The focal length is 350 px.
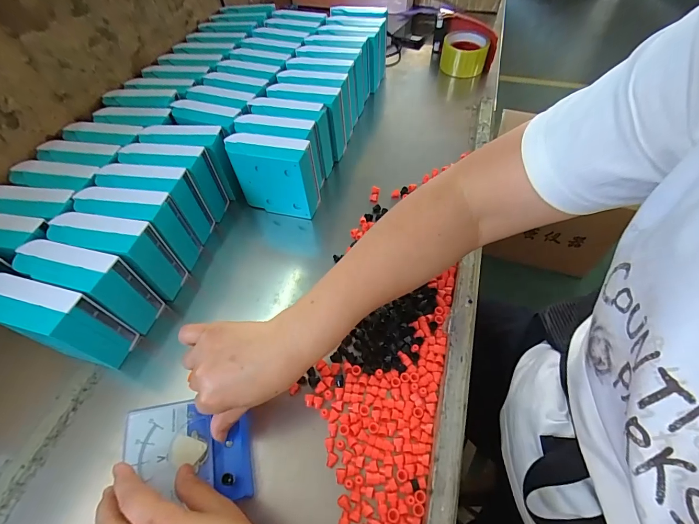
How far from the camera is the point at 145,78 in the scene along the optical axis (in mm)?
579

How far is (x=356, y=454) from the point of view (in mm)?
328

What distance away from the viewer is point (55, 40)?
1.546 ft

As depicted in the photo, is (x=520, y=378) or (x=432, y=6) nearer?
(x=520, y=378)

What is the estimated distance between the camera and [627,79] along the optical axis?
20.8cm

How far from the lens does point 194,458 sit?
302 millimetres

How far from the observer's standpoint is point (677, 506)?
174 millimetres

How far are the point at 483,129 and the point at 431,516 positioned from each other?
0.536 m

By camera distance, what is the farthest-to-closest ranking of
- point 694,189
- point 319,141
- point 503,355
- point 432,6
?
point 432,6 → point 319,141 → point 503,355 → point 694,189

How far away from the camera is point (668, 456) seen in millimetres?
182

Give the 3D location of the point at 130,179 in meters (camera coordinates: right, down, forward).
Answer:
(-0.271, -0.102, 0.430)

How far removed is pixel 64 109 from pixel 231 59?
26.6 cm

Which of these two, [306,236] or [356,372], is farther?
[306,236]

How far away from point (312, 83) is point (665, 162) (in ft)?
1.529

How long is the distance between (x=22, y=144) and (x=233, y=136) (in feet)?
0.906

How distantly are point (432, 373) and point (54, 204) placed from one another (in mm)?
471

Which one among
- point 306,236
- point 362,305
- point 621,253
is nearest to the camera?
point 621,253

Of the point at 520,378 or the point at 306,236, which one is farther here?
the point at 306,236

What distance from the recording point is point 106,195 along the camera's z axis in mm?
412

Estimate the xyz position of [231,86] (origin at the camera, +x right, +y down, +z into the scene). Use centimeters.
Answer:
(-18.7, -27.9, 55.2)

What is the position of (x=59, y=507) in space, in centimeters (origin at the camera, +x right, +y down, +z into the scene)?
(-26.5, 22.4, 31.7)

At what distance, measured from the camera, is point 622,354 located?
217 mm

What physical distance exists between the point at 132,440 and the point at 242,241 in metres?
0.336
